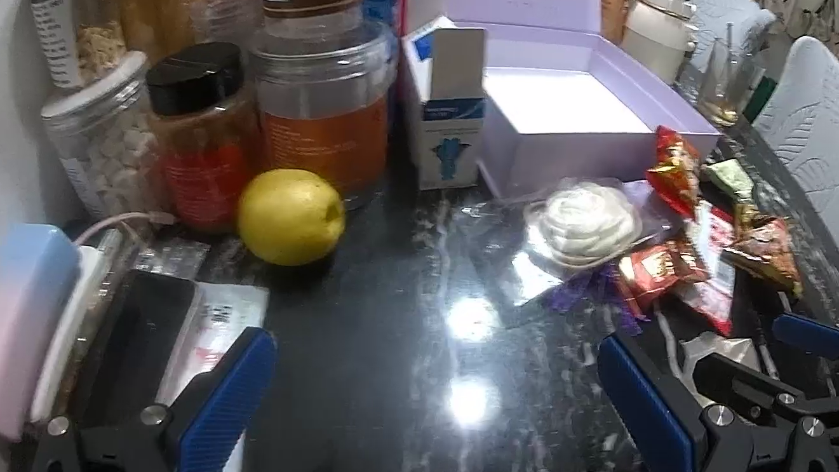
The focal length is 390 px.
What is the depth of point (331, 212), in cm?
20.5
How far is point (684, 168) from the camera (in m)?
0.223
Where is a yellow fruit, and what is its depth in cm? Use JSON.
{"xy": [291, 216], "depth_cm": 18.7}
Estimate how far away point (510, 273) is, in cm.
22.1
